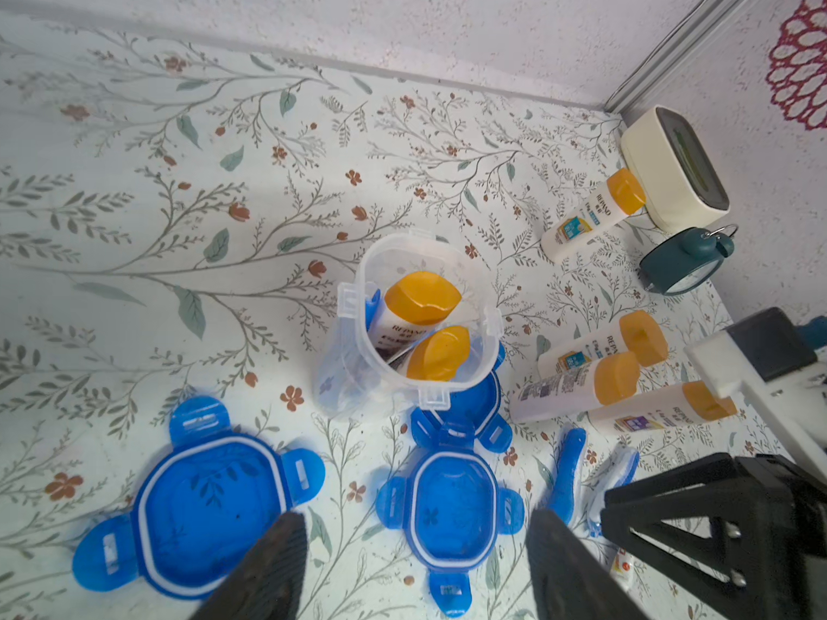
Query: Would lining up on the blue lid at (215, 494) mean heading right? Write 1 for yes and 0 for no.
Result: 0
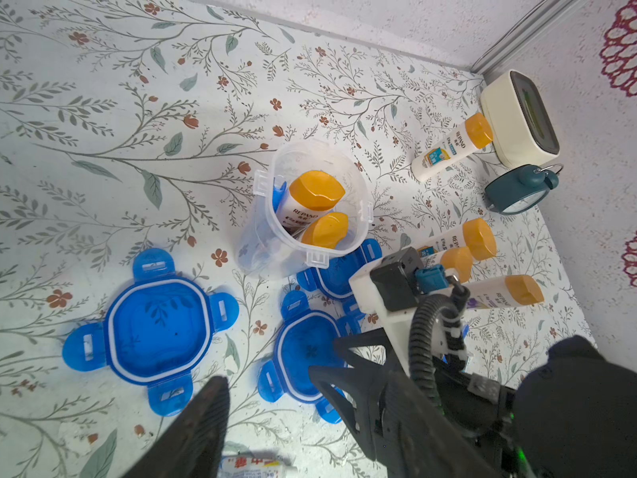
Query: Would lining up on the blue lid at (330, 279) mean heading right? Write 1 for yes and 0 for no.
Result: 1
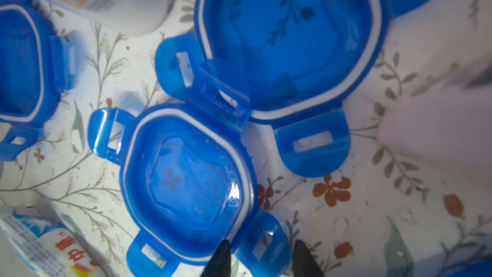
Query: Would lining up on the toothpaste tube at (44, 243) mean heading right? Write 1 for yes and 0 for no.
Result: 0
